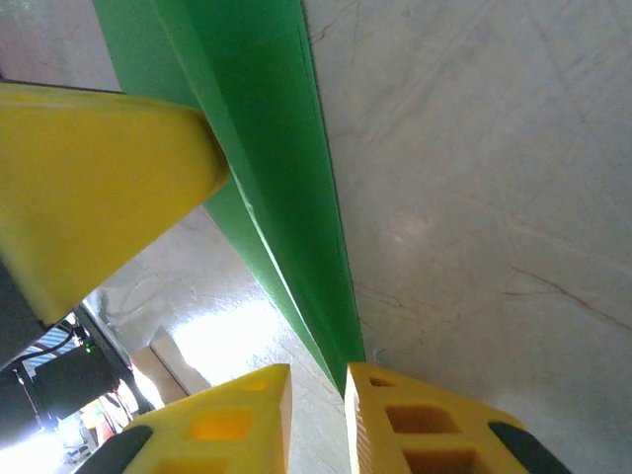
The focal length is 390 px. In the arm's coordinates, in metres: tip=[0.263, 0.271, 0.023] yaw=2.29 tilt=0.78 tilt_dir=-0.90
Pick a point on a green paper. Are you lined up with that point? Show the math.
Green paper: pixel (242, 68)
Where the gripper would land if lowered straight down: (336, 369)
Offset right in the image ≈ -0.023 m
Offset up in the image ≈ 0.069 m
Image right, in the arm's axes = (cos(yaw), sin(yaw)) = (cos(2.29), sin(2.29)) = (-0.659, 0.752)
Image up, in the arm's axes = (-sin(yaw), cos(yaw)) = (-0.752, -0.659)
Move = offset right * image right + offset up * image up = -0.023 * (-0.659, 0.752) + 0.069 * (-0.752, -0.659) = (-0.037, -0.063) m
Goal = tip + move = (0.263, 0.271) + (-0.037, -0.063) = (0.226, 0.208) m
Distance to move = sqrt((-0.037)^2 + (-0.063)^2) = 0.073 m
Lined up (within 0.02 m)? 0.073 >= 0.02, so no
